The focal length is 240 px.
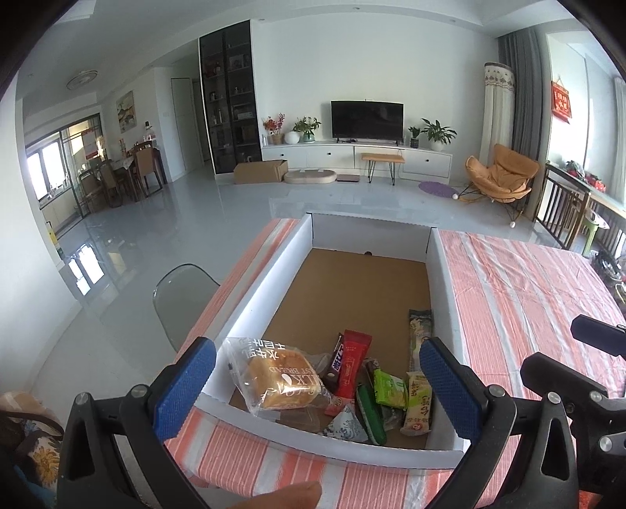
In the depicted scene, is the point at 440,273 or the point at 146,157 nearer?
the point at 440,273

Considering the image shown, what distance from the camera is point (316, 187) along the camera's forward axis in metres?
2.497

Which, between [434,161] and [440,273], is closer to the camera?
[440,273]

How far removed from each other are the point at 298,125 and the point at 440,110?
177.5 centimetres

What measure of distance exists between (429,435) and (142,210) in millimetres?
3583

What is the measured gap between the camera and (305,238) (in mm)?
530

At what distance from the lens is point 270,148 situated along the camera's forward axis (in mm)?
2724

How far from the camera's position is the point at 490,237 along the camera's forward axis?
2.038ft

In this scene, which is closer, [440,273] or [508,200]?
[440,273]

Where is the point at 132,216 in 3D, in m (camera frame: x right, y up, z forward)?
(-2.485, 0.718, 2.494)

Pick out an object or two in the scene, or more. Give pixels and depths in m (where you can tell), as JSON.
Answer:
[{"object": "long patterned strip", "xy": [420, 333], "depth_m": 0.354}, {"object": "slim green stick", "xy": [370, 407], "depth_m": 0.263}, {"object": "light green packet", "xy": [387, 388], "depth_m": 0.278}, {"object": "red wrapper", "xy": [354, 362], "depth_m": 0.305}, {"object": "shallow white-walled box", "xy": [441, 282], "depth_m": 0.357}, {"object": "clear-bagged bread loaf", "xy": [280, 378]}]

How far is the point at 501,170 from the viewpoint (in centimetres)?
180.0

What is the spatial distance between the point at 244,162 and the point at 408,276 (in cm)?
302.4

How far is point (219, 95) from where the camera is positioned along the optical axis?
2.371m

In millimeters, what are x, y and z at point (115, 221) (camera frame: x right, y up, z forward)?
(-2827, 672, 2462)

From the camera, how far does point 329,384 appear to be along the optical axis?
30.1cm

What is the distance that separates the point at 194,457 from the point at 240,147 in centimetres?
329.9

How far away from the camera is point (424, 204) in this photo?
2065mm
